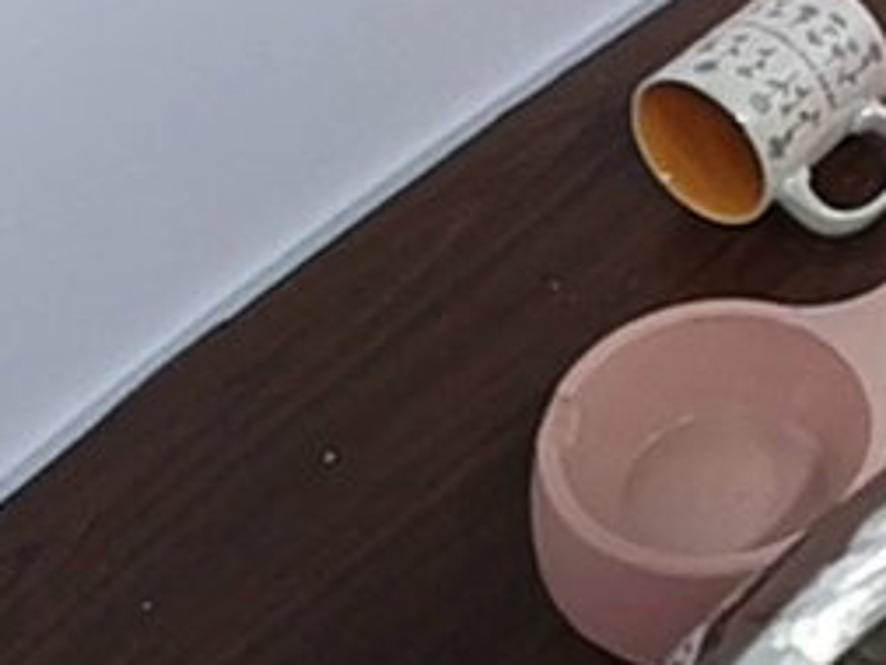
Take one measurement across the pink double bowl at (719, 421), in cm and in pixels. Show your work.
Physical span ≈ 17.5 cm
Edge pixels: (543, 575), (866, 296)
Span in the image = √((866 - 543)² + (575 - 296)²) = 427 px
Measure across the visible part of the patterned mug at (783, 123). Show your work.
Physical span ≈ 12.1 cm
Edge pixels: (717, 29), (858, 230)
Span in the image = √((858 - 717)² + (230 - 29)²) = 246 px
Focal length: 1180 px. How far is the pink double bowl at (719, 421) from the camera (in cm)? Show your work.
Distance from the camera = focal length · physical span / span in the image = 1180 · 17.5 / 427 = 48.4 cm
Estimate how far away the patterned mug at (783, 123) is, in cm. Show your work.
Distance from the camera = focal length · physical span / span in the image = 1180 · 12.1 / 246 = 58.0 cm
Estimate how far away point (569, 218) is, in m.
0.630
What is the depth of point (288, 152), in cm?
65.5
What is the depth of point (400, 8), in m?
0.660
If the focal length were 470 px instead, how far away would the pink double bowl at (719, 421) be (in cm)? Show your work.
Distance from the camera = focal length · physical span / span in the image = 470 · 17.5 / 427 = 19.3 cm
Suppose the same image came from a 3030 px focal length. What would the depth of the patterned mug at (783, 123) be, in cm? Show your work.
Distance from the camera = focal length · physical span / span in the image = 3030 · 12.1 / 246 = 149.0 cm
